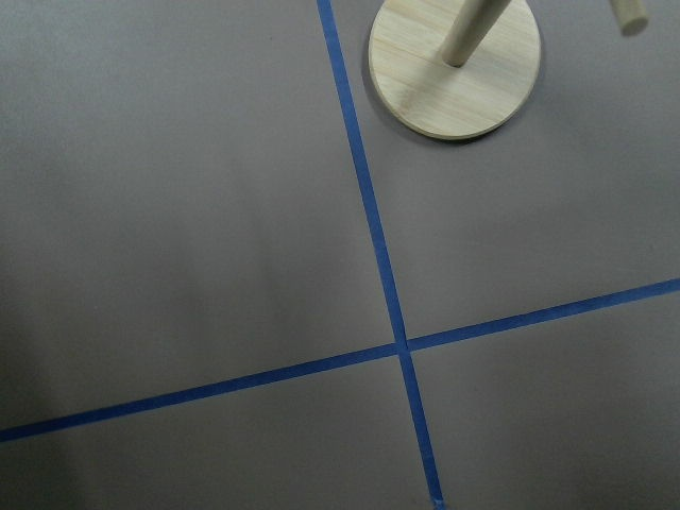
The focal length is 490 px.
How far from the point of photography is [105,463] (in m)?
0.396

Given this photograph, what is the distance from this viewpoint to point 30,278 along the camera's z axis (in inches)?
15.15

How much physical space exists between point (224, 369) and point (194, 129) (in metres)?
0.187

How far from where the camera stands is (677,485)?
0.396 meters

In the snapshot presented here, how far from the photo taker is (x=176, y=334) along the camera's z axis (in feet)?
1.274

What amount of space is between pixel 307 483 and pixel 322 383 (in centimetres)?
8.4

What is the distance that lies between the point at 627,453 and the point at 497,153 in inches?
10.28

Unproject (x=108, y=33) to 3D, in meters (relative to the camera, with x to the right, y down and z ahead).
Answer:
(-0.174, -0.169, 0.370)

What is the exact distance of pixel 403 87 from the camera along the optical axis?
1.194 ft

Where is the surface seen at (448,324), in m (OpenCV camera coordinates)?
(0.085, 0.052, 0.388)

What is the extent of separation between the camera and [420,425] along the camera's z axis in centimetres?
39.4

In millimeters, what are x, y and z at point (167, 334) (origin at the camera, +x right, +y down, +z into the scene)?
(-136, 60, 388)

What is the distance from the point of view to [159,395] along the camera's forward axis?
0.391 m

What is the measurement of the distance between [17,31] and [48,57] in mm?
30

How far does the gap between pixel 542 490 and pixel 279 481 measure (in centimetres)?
21.2

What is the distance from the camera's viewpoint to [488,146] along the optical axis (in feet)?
1.234

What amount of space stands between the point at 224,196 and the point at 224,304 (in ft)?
0.276

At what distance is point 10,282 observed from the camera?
0.385m
